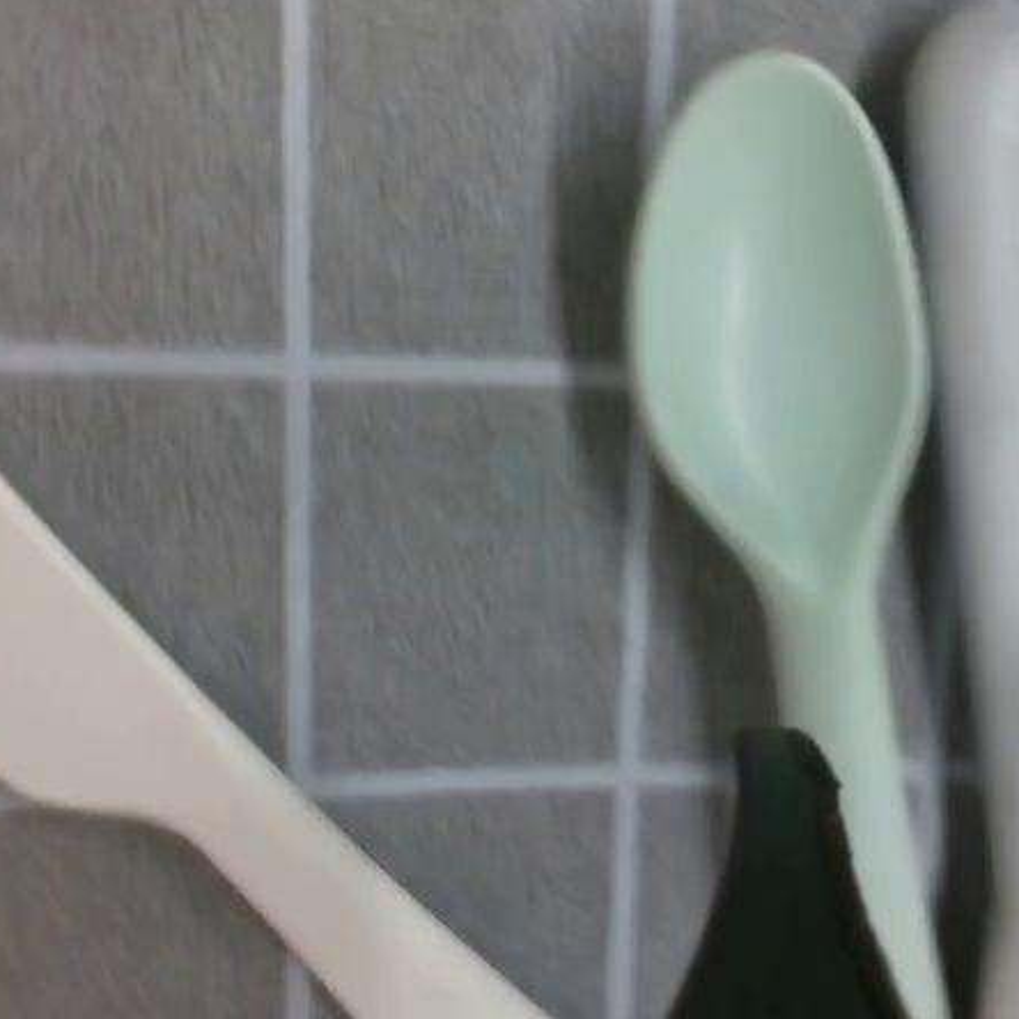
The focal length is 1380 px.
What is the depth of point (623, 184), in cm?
16.5
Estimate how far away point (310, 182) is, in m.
0.159
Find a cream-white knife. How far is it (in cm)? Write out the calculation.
Location: (12, 641)
Opposite edges: (28, 795), (169, 660)
Span in the image = √((169 − 28)² + (795 − 660)²) = 195 px
Physical span ≈ 2.2 cm
Distance = focal length × physical span / span in the image = 1380 × 2.2 / 195 = 15.6 cm
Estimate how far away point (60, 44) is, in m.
0.151
